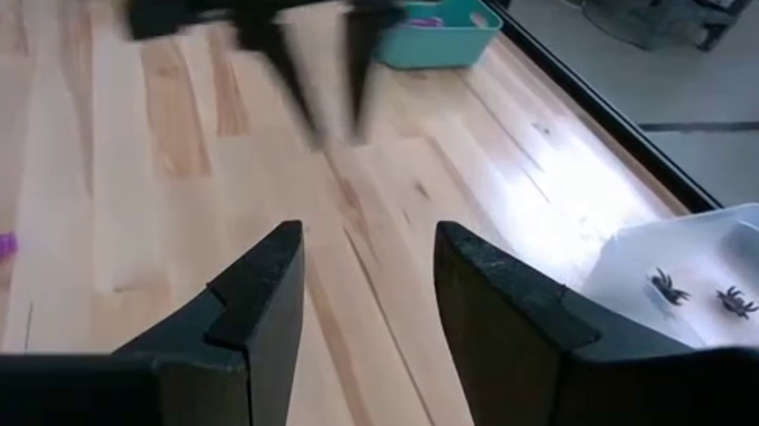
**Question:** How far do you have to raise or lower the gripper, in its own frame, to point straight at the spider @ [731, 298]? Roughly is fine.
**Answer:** Down 0.19 m.

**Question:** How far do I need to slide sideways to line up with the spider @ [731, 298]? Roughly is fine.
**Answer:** Right 0.31 m.

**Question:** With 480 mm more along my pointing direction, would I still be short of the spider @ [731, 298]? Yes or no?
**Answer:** No.

